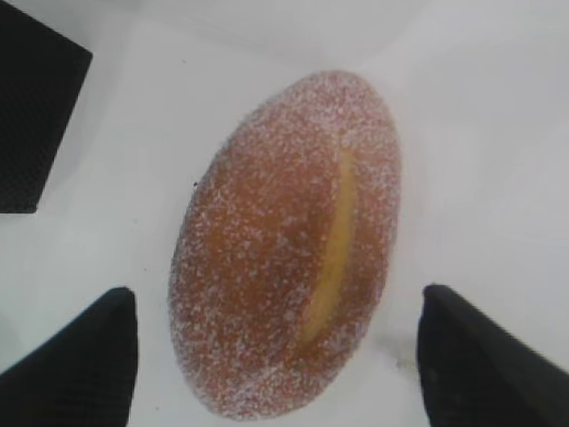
The 3D distance between pixel (144, 14) and pixel (529, 42) comes to 5.7 inches.
From where the picture was taken, pixel (362, 305) is about 5.9 inches away.
The z-distance from the camera to pixel (208, 222) is 5.7 inches.
From the camera's viewpoint, the closer of pixel (160, 386) and pixel (331, 166) is pixel (331, 166).
From the lens, pixel (144, 14) is about 8.5 inches away.
The distance from the camera to pixel (128, 225) is 8.5 inches.
Pixel (529, 42) sits 7.4 inches from the camera.
Pixel (160, 386) lies at a distance from pixel (208, 222) of about 3.7 inches.
